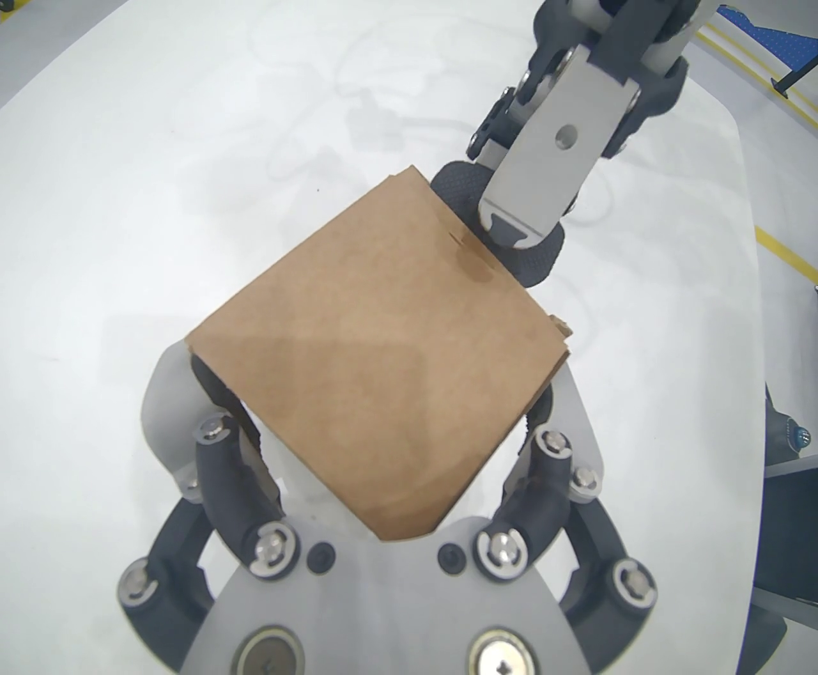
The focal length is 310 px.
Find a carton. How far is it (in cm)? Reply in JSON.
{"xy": [376, 359], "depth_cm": 8.5}
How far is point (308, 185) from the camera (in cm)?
18.5
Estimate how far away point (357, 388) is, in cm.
8.2
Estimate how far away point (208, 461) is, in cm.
7.2
